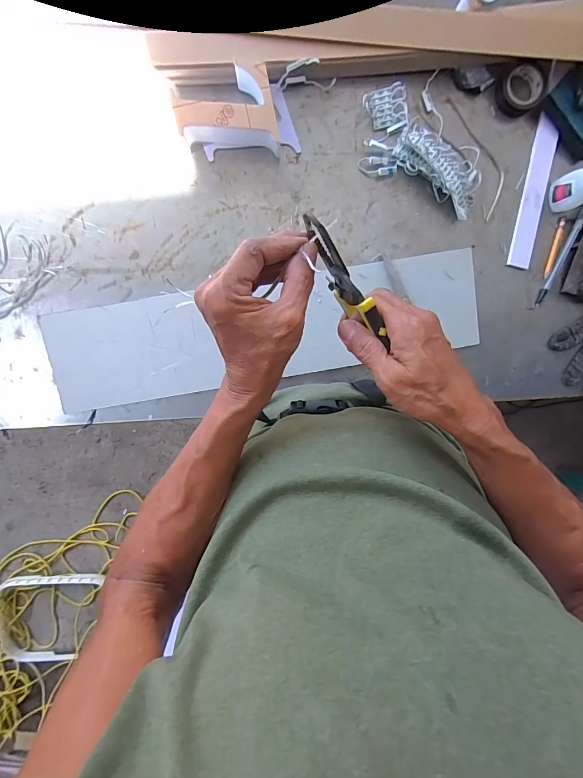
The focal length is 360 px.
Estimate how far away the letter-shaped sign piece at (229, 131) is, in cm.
45.6
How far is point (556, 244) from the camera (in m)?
0.518
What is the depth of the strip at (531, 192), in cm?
50.6
